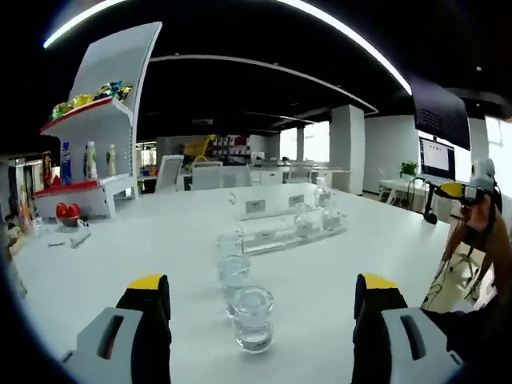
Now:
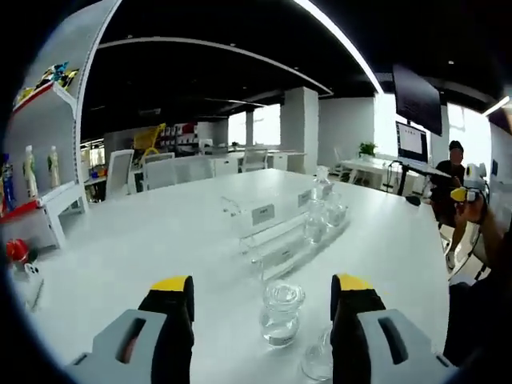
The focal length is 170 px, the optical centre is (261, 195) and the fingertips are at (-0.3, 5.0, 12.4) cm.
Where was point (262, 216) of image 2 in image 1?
[254, 208]
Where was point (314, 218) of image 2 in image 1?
[301, 218]
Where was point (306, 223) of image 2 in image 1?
[294, 221]
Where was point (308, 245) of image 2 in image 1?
[292, 238]
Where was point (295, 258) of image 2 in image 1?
[276, 245]
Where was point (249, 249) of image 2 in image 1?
[241, 234]
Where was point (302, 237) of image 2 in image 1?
[288, 231]
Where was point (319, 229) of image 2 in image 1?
[303, 226]
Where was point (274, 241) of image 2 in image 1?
[262, 231]
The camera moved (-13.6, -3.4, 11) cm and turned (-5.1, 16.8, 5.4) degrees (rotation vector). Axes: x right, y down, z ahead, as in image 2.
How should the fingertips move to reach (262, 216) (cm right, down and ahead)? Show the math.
Same point in image 1: (254, 208)
Lens distortion: small
Corrected for the turn = (254, 208) rotated by (5.1, -16.8, -5.4) degrees = (203, 196)
Shift in x = 203 - 262 = -59 px
Pixels from centre = 203 - 261 = -58 px
Depth = (focal length * move right - pixels from centre * move ahead) / shift = (170 * (-13.6) - (-58) * 11) / (-59) = (-2312 - (-638)) / (-59) = -1674 / (-59) = 28.4 cm
Right of the camera = (x - centre x) * depth / focal length = (262 - 261) * 28.4 / 170 = 0.2 cm
Down from the camera = (y - centre y) * depth / focal length = (216 - 195) * 28.4 / 170 = 3.5 cm
From the fingertips = (right, down, depth) - fingertips = (0.2, 3.5, 28.4) - (-0.3, 5.0, 12.4) = (0.5, -1.5, 16.0) cm
Between the fingers? no
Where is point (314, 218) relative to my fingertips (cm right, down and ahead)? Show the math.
Same point in image 1: (301, 218)
Lens distortion: small
Corrected for the turn = (301, 218) rotated by (5.1, -16.8, -5.4) degrees = (252, 201)
Shift in x = 252 - 314 = -62 px
Pixels from centre = 252 - 261 = -9 px
Depth = (focal length * move right - pixels from centre * move ahead) / shift = (170 * (-13.6) - (-9) * 11) / (-62) = (-2312 - (-99)) / (-62) = -2213 / (-62) = 35.7 cm
Right of the camera ~ 11.5 cm
Down from the camera ~ 5.2 cm
From the fingertips = (right, down, depth) - fingertips = (11.5, 5.2, 35.7) - (-0.3, 5.0, 12.4) = (11.8, 0.2, 23.3) cm
Between the fingers? no
